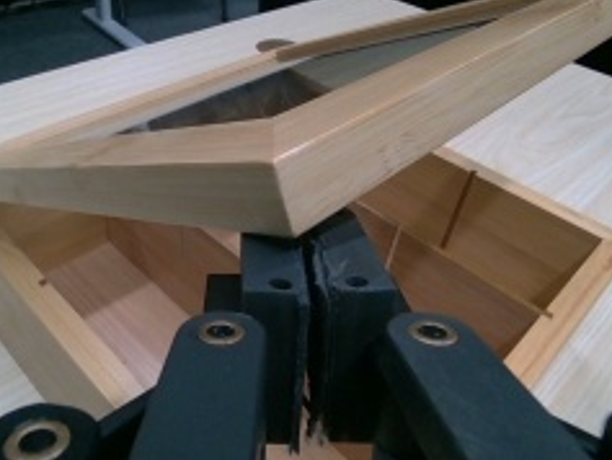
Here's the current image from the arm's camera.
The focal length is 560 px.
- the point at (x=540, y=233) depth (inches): 12
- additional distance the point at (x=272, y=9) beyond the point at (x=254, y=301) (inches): 68
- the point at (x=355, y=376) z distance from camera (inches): 3
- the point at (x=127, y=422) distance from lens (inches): 3
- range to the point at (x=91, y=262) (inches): 12
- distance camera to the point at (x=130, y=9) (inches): 93
